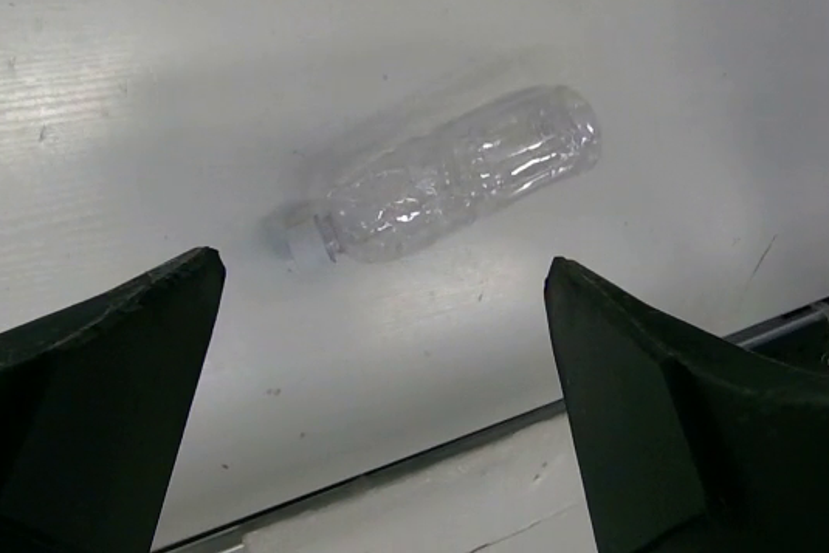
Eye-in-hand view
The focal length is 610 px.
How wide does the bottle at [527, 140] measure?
Around 7.0 cm

